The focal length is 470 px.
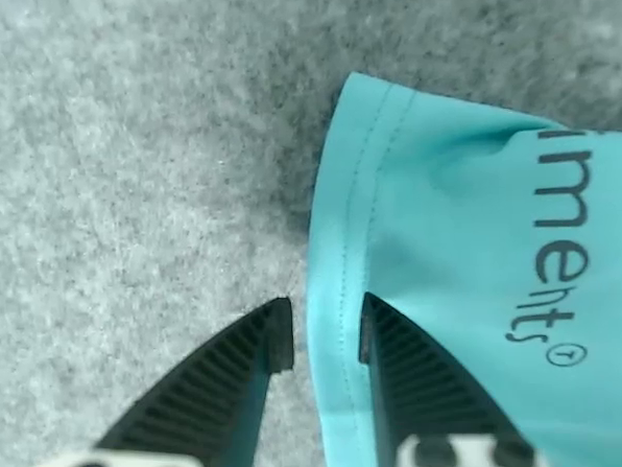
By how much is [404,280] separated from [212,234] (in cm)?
5.8

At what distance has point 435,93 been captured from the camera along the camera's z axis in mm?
125

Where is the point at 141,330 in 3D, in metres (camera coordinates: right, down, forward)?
(-0.054, 0.031, 0.153)

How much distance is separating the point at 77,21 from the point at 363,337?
0.11m

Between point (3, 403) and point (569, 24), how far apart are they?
0.686ft

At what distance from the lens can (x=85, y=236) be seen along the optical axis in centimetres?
14.2

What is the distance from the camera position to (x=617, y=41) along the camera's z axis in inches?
4.74

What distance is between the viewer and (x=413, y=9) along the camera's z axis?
119 mm

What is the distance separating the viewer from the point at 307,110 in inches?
5.03

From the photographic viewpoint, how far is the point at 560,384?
0.13 metres

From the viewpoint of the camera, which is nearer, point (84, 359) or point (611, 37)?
point (611, 37)

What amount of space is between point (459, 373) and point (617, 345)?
0.204 ft

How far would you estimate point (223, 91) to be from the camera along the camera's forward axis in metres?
0.13

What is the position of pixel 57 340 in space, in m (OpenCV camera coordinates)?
(-0.082, 0.034, 0.154)

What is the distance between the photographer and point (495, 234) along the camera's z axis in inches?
4.84

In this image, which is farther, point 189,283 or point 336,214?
point 189,283

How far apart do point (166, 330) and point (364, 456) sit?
7.4 cm

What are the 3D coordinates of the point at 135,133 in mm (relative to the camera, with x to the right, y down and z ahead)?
(-48, -27, 131)

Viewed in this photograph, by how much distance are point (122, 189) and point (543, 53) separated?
0.12 meters

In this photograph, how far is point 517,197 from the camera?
12.0cm
